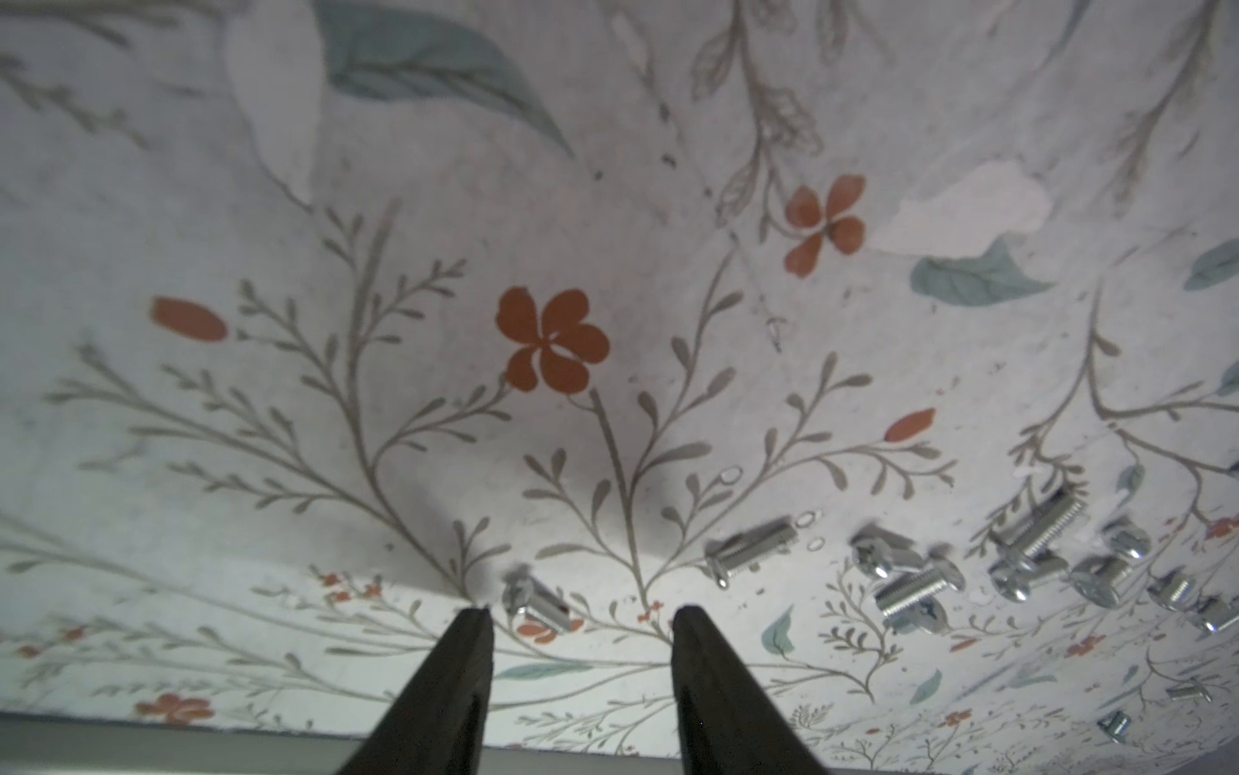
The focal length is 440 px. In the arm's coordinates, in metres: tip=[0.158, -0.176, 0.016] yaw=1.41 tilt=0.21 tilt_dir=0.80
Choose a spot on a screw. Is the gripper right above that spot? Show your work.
Screw: at (914, 588)
Spot straight below the gripper: (587, 588)
Error right in the picture ≈ 0.096 m
Error up in the picture ≈ -0.023 m
Picture right, in the arm's axes = (cos(yaw), sin(yaw)) = (cos(1.41), sin(1.41)) = (0.160, 0.987)
Picture up, in the arm's axes = (-sin(yaw), cos(yaw)) = (-0.987, 0.160)
Move = error right × picture right + error up × picture up = 0.096 × (0.160, 0.987) + (-0.023) × (-0.987, 0.160) = (0.038, 0.091) m
Goal = tip + move = (0.158, -0.176) + (0.038, 0.091) = (0.196, -0.085) m
Distance to move = √(0.038² + 0.091²) = 0.099 m
Lined up (within 0.02 m)? 0.099 ≥ 0.02, so no
